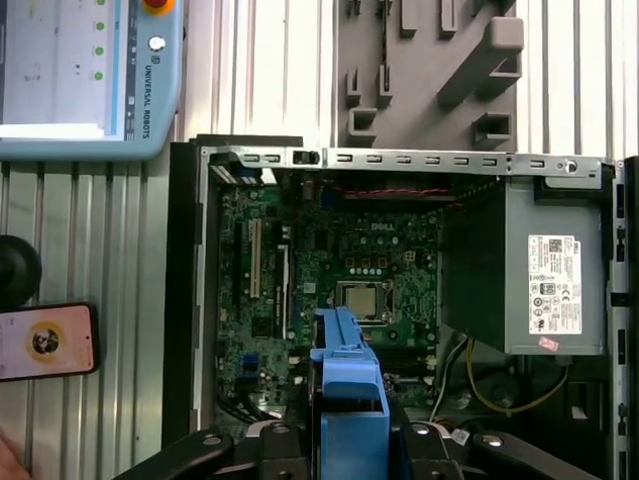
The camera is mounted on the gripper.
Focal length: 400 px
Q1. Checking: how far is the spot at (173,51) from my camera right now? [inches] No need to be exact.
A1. 17 inches

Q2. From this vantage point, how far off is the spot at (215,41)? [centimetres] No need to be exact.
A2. 47 centimetres

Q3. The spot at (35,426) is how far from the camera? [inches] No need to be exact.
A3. 17 inches

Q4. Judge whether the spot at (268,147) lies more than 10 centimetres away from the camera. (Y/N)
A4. Y

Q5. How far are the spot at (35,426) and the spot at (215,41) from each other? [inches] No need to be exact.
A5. 19 inches

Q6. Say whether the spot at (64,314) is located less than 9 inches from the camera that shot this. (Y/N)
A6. N

